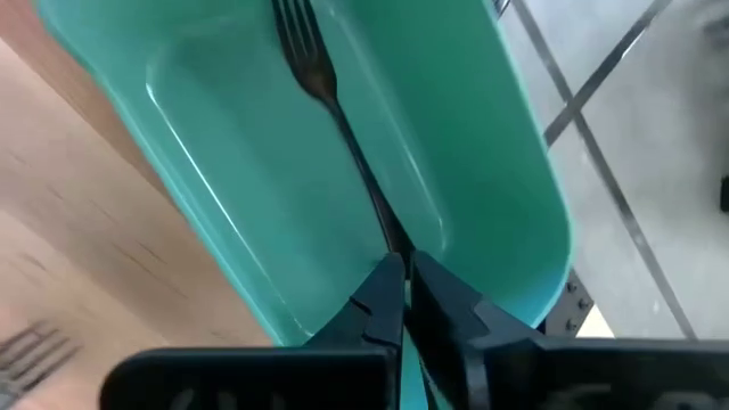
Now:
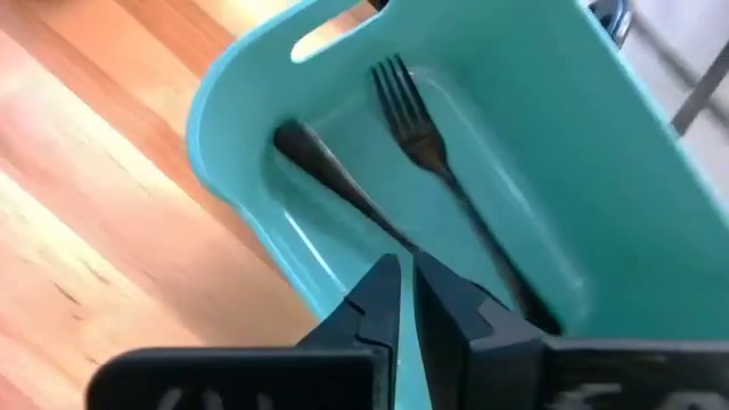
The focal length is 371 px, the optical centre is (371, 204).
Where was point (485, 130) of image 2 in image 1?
[375, 69]
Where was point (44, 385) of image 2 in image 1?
out of view
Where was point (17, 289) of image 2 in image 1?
out of view
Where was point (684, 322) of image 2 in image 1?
[510, 251]
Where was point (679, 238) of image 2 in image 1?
[515, 180]
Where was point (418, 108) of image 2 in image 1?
[312, 33]
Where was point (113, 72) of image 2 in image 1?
out of view
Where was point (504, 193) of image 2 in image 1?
[385, 132]
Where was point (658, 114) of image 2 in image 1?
[511, 67]
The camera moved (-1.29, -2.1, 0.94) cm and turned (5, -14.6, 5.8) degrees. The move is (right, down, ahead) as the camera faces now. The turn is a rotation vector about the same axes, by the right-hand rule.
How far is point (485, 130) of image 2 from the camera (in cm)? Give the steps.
In image 1: (375, 69)
Lens distortion: small
Corrected for the turn = (375, 69) rotated by (-5, 14.6, -5.8) degrees = (458, 97)
Disparity in y = 97 - 130 = -33 px
Pixels from centre = 97 - 204 = -107 px
Depth = (focal length × move down - pixels from centre × move ahead) / disparity = (371 × (-2.1) - (-107) × 0.94) / (-33) = (-779.1 - (-100.58)) / (-33) = -678.52 / (-33) = 20.6 cm
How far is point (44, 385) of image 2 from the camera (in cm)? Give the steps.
In image 1: out of view, so can't triangulate
Estimated depth ≈ 15.1 cm
